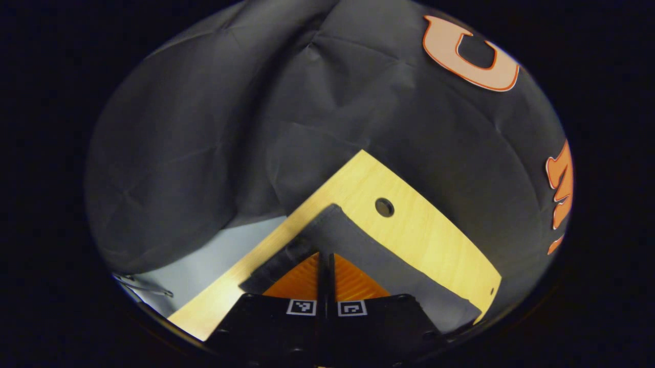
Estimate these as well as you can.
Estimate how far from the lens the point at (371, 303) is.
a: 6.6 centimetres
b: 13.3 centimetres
a
